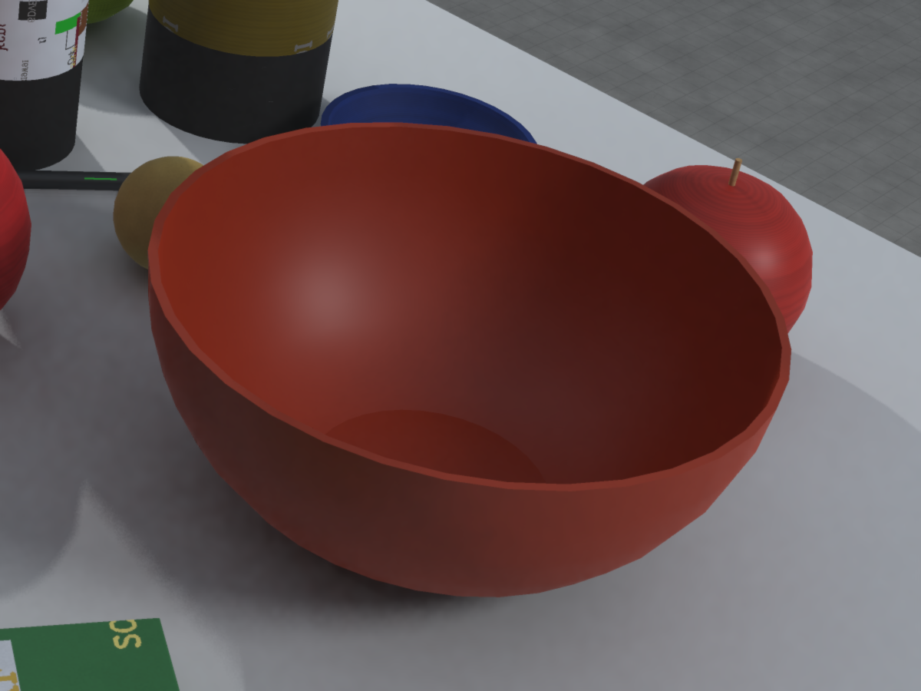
distance between the spot at (195, 617) and the bowl at (459, 352): 0.158 meters
camera range to the spot at (864, 496): 0.744 meters
distance from the spot at (241, 201) to the spot at (31, 302): 0.095 meters
